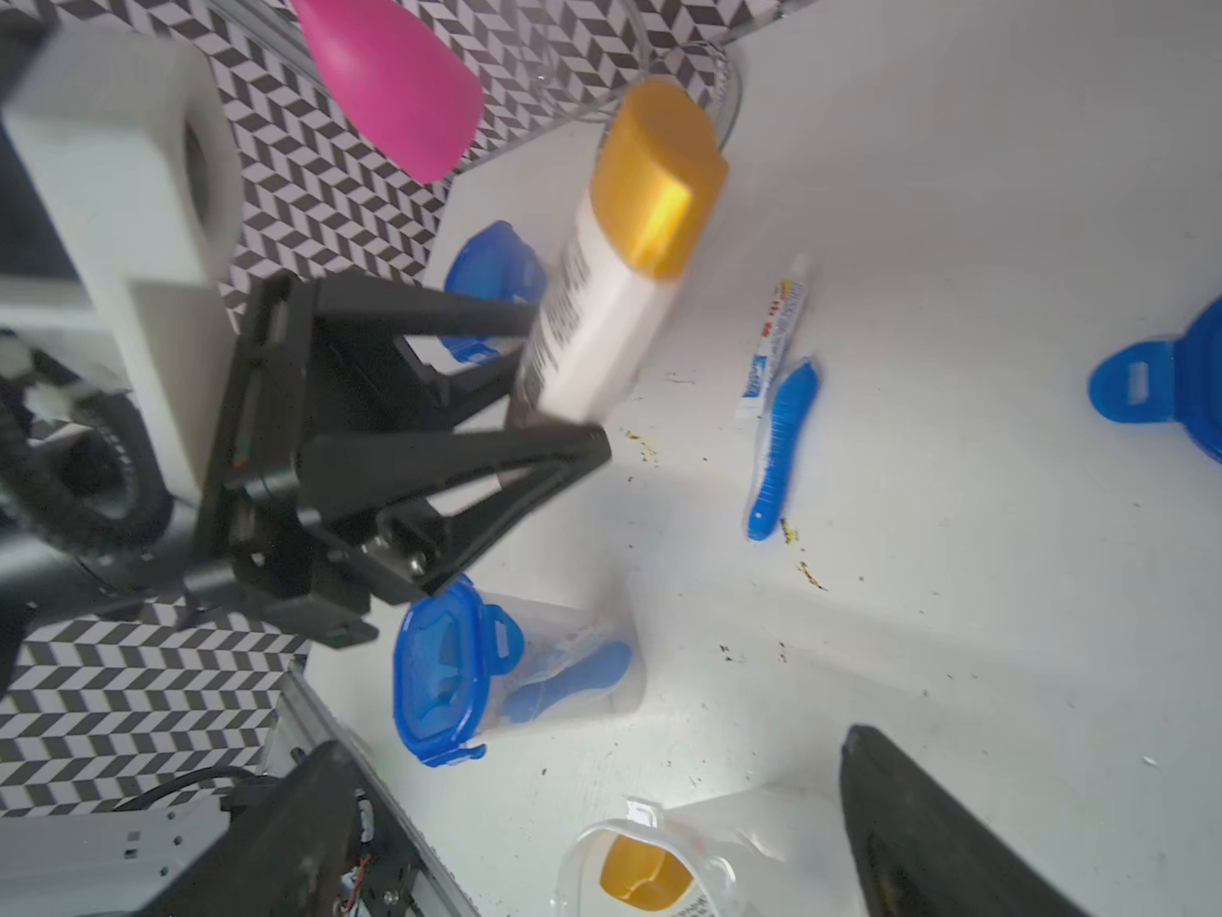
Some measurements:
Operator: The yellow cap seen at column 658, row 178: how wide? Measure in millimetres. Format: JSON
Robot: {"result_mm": 24}
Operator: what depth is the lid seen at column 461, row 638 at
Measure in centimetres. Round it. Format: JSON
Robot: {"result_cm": 27}
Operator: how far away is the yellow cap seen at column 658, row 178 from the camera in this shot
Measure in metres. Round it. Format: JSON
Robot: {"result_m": 0.10}
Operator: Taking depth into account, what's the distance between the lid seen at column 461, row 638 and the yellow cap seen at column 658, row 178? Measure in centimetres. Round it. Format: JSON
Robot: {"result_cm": 23}
